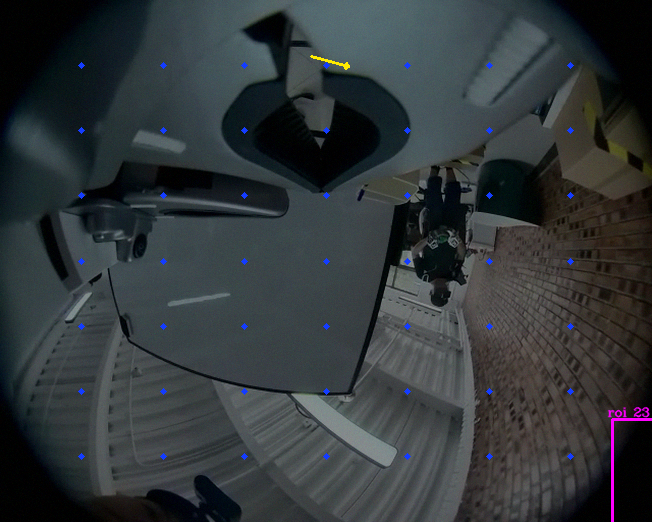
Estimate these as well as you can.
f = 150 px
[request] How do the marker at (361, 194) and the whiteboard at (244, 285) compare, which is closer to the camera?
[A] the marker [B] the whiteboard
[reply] [A]
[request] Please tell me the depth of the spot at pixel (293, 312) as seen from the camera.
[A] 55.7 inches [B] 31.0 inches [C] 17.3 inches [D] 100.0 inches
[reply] [C]
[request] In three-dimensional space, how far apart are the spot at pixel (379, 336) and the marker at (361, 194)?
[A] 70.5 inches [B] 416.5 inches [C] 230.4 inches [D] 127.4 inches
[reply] [D]
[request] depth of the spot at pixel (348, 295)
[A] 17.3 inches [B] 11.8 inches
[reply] [A]
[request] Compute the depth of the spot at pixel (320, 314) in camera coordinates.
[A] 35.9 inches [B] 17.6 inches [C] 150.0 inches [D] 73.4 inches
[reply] [B]
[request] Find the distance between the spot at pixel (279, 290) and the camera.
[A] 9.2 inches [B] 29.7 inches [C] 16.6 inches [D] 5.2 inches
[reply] [C]
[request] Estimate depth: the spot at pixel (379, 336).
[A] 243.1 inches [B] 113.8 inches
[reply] [B]
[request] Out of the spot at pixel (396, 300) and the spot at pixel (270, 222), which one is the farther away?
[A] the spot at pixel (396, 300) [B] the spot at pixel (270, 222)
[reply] [A]
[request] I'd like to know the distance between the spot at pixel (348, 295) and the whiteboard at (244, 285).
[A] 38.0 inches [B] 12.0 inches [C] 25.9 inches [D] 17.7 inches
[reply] [B]
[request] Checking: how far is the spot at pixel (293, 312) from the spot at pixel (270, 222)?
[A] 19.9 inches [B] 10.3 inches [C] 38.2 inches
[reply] [B]
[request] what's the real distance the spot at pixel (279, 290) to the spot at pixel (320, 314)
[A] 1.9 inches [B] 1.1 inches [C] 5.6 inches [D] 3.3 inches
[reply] [C]
